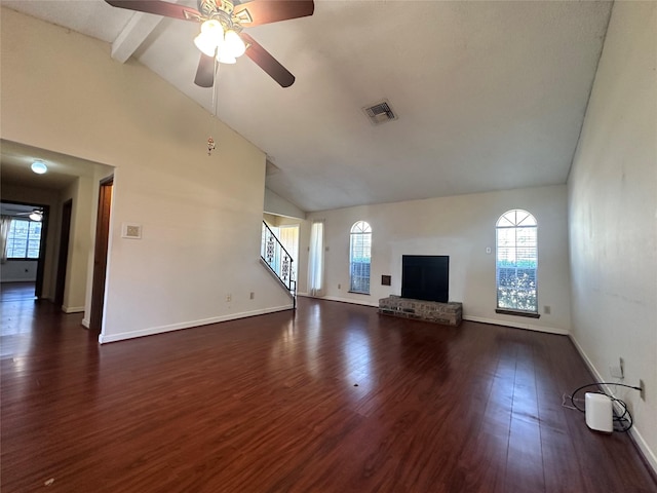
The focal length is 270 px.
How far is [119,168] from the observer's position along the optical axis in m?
3.61

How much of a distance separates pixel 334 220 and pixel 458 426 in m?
6.47

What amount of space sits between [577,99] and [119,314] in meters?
6.22

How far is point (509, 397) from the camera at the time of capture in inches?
93.5

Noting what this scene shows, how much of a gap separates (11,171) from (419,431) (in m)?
7.69

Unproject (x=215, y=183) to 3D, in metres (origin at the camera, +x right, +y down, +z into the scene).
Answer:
(-1.99, -1.11, 4.67)

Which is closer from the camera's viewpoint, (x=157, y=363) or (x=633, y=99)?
(x=633, y=99)

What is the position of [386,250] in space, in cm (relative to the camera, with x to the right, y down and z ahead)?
(149, 9, 685)

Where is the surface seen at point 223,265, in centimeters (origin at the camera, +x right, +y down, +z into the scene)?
(-190, 34, 482)

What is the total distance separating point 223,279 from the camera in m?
4.82

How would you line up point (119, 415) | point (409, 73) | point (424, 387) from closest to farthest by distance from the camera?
point (119, 415)
point (424, 387)
point (409, 73)

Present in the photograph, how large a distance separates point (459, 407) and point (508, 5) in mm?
3410

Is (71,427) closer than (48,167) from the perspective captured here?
Yes

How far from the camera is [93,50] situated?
11.0ft

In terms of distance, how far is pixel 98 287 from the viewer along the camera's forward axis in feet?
13.6

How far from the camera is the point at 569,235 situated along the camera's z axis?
179 inches

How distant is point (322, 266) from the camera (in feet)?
26.5

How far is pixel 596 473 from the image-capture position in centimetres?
152

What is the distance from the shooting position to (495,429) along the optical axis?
1.89 metres

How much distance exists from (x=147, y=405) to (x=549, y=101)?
5.07 m

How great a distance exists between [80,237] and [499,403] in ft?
23.4

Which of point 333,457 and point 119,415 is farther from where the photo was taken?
point 119,415

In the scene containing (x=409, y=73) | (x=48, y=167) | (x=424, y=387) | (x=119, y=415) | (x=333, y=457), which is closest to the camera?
(x=333, y=457)
